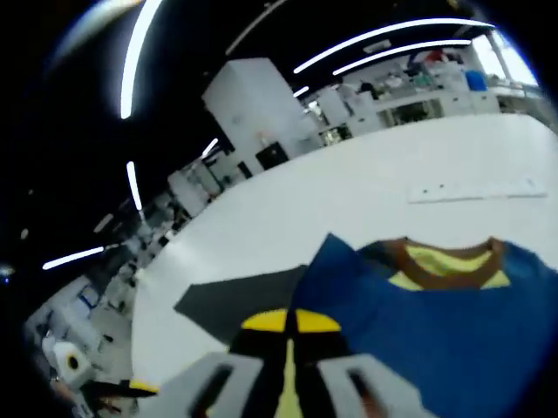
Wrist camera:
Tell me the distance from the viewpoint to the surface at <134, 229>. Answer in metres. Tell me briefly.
The camera is 3.766 m from the surface at <134, 229>.
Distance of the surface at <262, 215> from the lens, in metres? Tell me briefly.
I'd say 0.537 m.
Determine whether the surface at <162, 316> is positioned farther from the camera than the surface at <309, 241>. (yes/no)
Yes
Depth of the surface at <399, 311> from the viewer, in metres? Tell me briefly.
That's 0.126 m.
